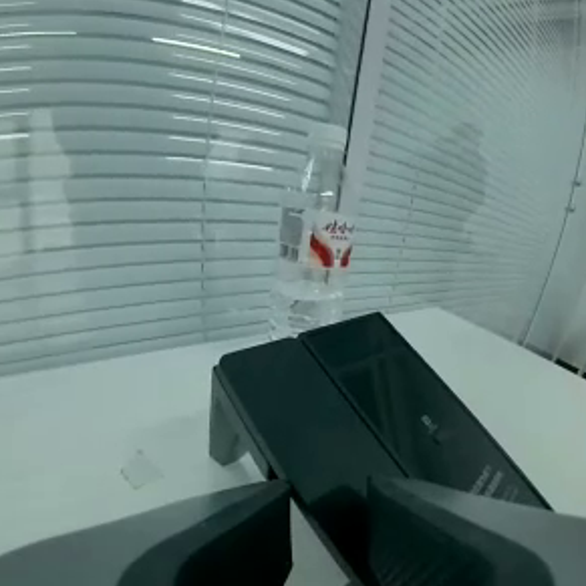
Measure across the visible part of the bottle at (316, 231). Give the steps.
True size ≈ 6.0 cm
Edges: (280, 228), (352, 235)
Size in the image = √((352 − 280)² + (235 − 228)²) = 72 px
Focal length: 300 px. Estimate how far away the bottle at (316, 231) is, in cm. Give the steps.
Distance from the camera = focal length × true size / size in the image = 300 × 6.0 / 72 = 25.0 cm
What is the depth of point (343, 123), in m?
0.330
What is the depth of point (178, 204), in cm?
28.4
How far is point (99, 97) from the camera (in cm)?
19.4
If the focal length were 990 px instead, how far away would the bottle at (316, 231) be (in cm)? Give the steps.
Distance from the camera = focal length × true size / size in the image = 990 × 6.0 / 72 = 82.5 cm
